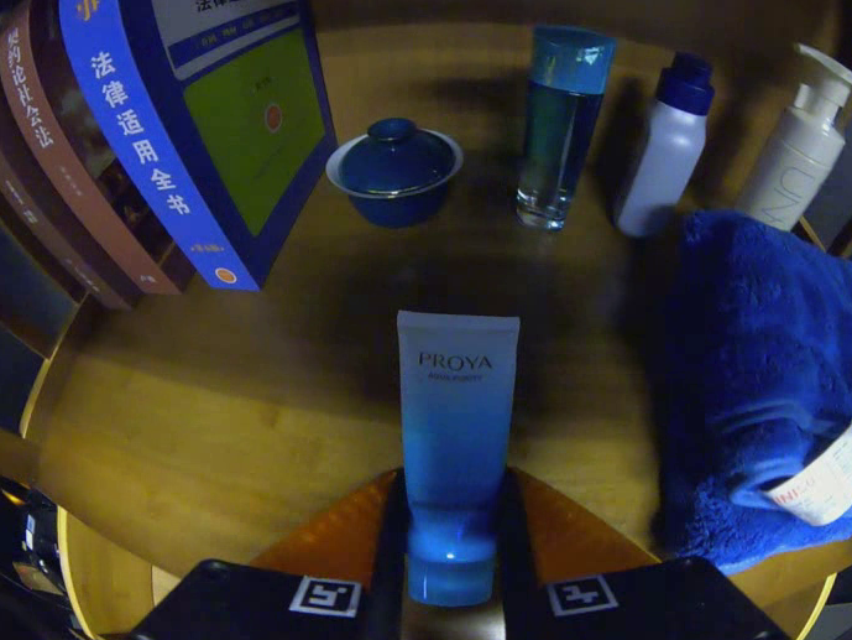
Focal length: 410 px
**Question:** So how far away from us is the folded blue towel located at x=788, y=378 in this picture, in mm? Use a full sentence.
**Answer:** The z-distance from the camera to the folded blue towel located at x=788, y=378 is 94 millimetres.

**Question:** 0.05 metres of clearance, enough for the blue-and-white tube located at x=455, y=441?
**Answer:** yes

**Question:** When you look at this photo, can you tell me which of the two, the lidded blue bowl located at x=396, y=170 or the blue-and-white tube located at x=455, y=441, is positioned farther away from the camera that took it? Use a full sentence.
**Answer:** Of the lidded blue bowl located at x=396, y=170 and the blue-and-white tube located at x=455, y=441, the more distant from the viewpoint is the lidded blue bowl.

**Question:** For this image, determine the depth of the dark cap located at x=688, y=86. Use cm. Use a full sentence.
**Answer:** The camera sees the dark cap located at x=688, y=86 at a depth of 13.9 centimetres.

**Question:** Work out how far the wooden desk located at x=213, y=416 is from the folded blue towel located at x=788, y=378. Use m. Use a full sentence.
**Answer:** A straight line from the wooden desk located at x=213, y=416 to the folded blue towel located at x=788, y=378 would be 0.235 metres long.

